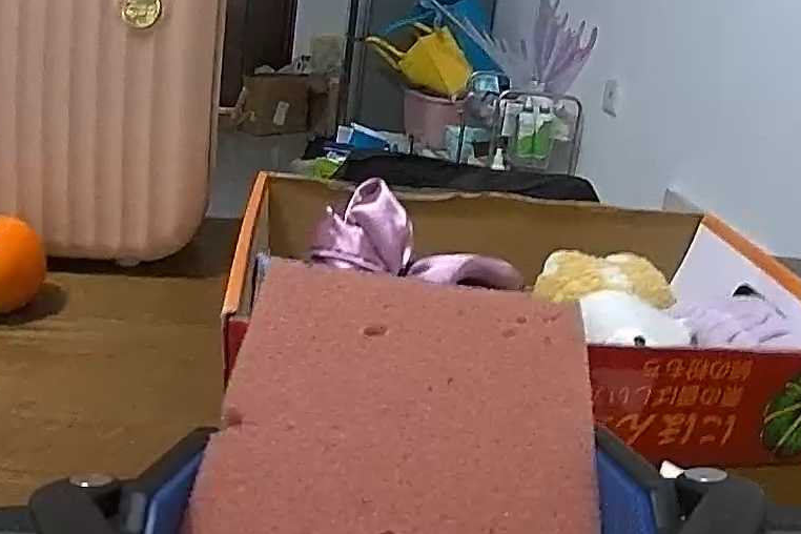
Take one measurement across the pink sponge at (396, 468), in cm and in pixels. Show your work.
Actual size ≈ 6.7 cm
Edge pixels: (201, 465), (595, 473)
Size in pixels = √((595 − 201)² + (473 − 465)²) = 394 px
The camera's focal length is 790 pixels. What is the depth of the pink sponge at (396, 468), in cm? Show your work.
Depth = focal length × actual size ÷ size in pixels = 790 × 6.7 ÷ 394 = 13.4 cm
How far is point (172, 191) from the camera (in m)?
0.49
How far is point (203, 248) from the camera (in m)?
0.57
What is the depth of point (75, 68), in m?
0.45
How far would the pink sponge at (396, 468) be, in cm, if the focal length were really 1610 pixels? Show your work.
Depth = focal length × actual size ÷ size in pixels = 1610 × 6.7 ÷ 394 = 27.4 cm
